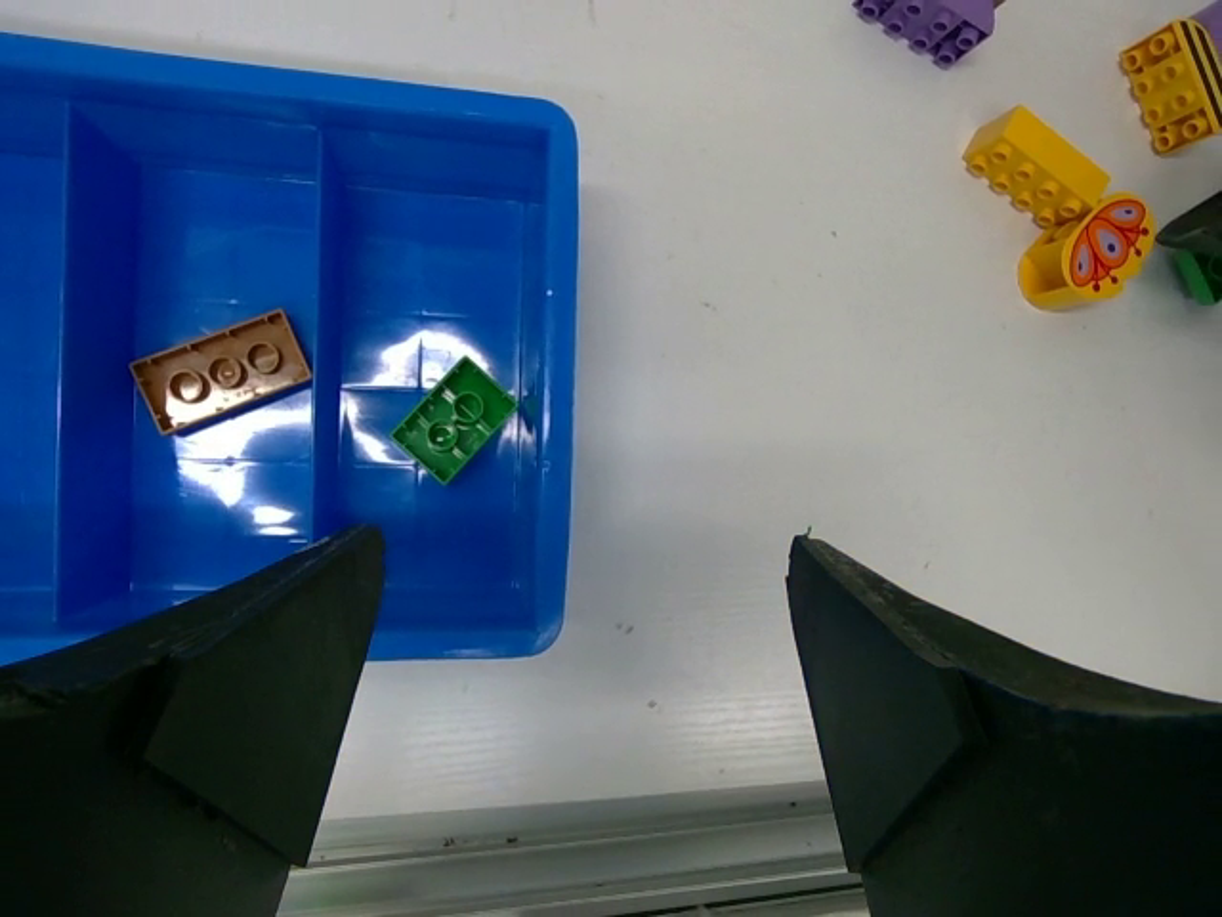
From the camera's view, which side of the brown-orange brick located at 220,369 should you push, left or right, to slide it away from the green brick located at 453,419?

Right.

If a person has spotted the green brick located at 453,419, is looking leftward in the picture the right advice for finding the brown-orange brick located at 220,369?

Yes.

